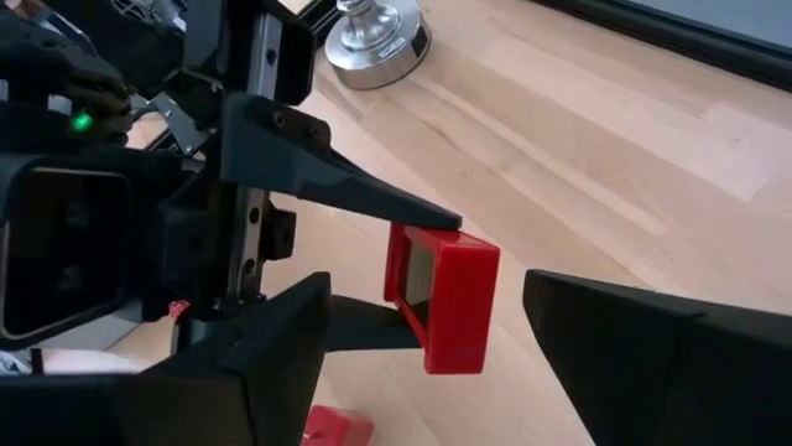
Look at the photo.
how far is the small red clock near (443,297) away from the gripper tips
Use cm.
0.4cm
